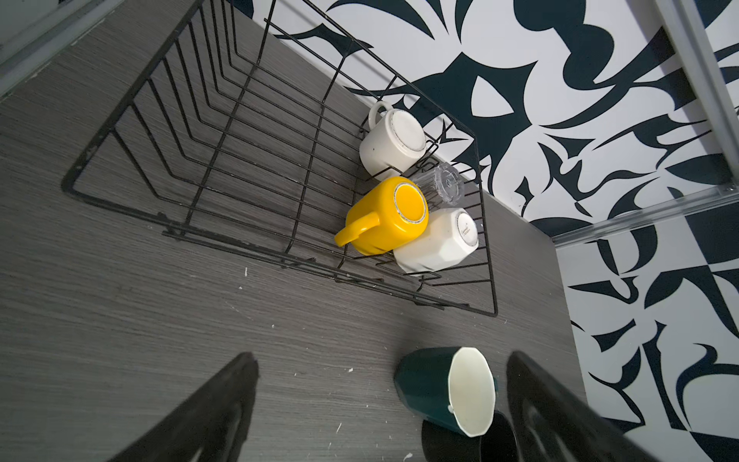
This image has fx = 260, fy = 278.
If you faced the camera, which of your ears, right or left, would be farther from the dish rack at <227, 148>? left
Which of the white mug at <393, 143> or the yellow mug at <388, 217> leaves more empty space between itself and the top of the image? the yellow mug
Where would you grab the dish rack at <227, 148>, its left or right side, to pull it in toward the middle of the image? right
